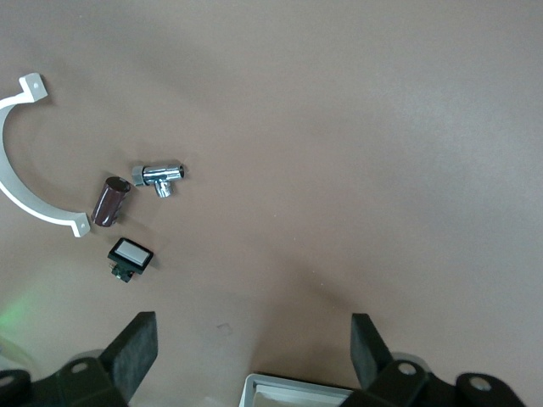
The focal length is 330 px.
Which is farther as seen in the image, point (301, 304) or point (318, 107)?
point (301, 304)

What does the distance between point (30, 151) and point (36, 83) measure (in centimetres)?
9.2

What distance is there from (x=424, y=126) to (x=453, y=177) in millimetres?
74

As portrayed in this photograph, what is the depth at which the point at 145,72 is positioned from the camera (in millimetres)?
351

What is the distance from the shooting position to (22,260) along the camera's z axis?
483 millimetres

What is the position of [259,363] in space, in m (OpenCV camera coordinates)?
(-0.025, 0.264, 0.552)

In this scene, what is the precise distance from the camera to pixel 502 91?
337 mm

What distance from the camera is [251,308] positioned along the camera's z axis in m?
0.496

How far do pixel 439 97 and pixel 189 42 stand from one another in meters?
0.265

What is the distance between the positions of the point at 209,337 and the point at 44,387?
45.5cm

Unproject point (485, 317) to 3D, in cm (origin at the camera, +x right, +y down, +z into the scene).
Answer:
(30.9, 16.1, 47.5)

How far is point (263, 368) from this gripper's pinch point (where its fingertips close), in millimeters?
447

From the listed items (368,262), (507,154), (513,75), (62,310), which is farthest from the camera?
(62,310)

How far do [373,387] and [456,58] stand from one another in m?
0.342

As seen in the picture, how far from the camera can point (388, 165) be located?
0.380 m

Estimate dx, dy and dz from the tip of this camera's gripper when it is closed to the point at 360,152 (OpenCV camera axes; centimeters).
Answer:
(10.9, -12.5, 21.1)

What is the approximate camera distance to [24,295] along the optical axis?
515 millimetres

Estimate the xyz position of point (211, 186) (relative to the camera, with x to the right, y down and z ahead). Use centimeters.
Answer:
(-7.7, -2.6, 40.7)

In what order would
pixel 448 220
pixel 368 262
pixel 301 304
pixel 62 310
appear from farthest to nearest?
pixel 62 310 → pixel 301 304 → pixel 368 262 → pixel 448 220

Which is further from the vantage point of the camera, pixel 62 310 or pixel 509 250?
pixel 62 310

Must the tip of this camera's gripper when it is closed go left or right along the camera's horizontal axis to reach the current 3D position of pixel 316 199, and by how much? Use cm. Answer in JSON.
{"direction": "right", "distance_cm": 6.3}

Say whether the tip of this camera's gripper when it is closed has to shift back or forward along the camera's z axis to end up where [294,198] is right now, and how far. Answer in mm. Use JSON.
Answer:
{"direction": "forward", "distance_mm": 243}

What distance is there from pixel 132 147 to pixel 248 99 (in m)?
0.152

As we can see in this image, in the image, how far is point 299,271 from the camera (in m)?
0.458

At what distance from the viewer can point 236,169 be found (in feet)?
1.295

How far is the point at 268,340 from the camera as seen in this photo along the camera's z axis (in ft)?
1.723

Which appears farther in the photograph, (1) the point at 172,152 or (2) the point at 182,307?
(2) the point at 182,307
